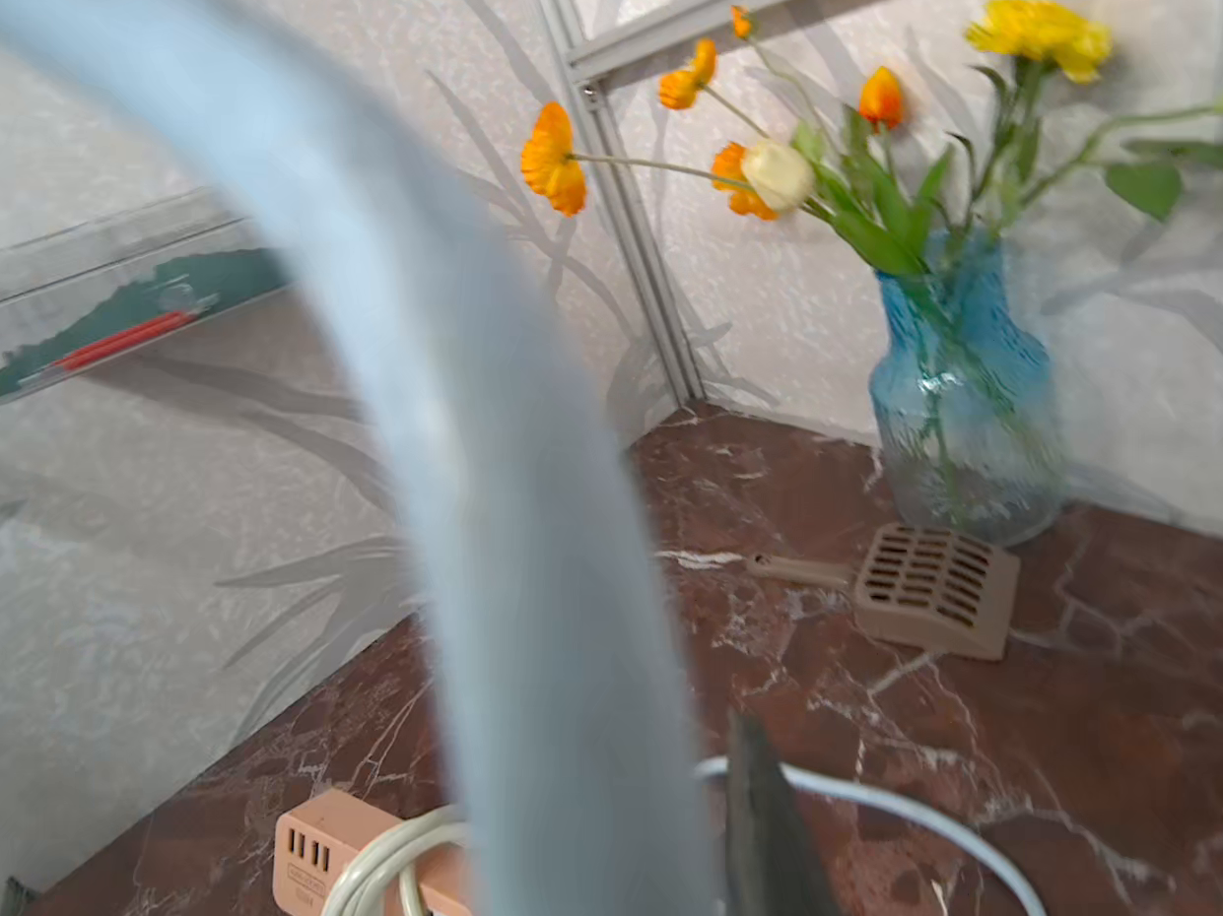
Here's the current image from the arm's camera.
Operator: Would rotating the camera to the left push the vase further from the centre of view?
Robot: yes
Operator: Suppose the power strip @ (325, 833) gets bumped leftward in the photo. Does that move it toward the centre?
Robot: no
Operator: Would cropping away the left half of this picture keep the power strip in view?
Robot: no
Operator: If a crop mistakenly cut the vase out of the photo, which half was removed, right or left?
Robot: right
